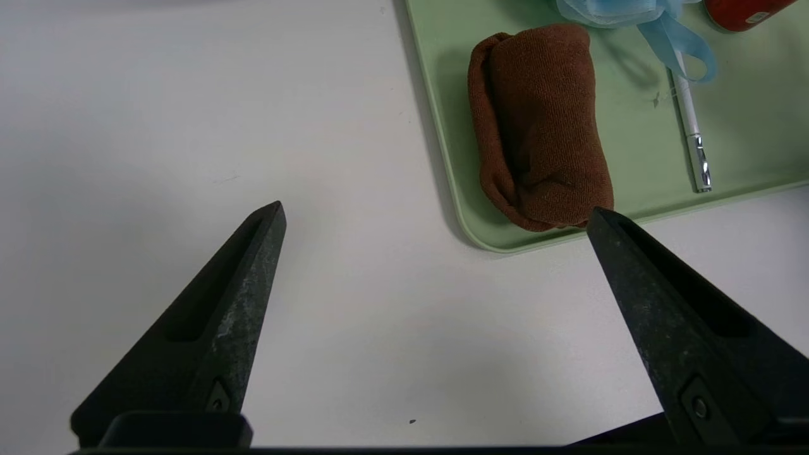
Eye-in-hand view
Question: Determine whether the towel is narrower than 0.055 m.
Answer: No.

Question: How long is the towel in reality (metres)? Round it. Just the number.
Answer: 0.12

